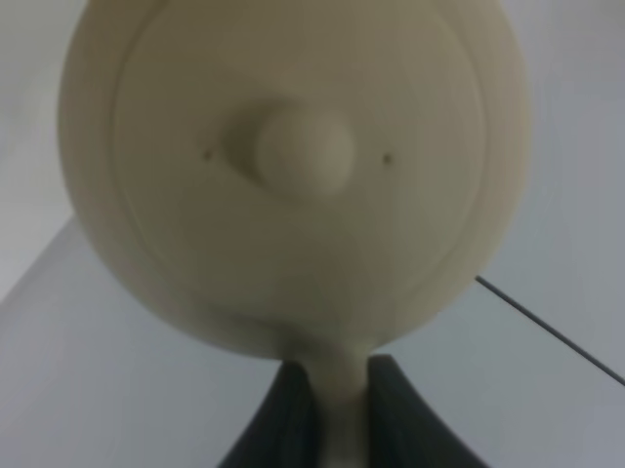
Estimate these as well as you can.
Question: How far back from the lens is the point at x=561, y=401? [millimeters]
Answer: 284

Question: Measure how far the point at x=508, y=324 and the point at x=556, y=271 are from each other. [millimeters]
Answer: 34

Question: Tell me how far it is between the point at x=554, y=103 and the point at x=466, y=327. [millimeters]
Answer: 114

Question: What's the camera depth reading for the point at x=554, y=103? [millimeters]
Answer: 276

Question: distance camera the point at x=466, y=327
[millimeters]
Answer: 293

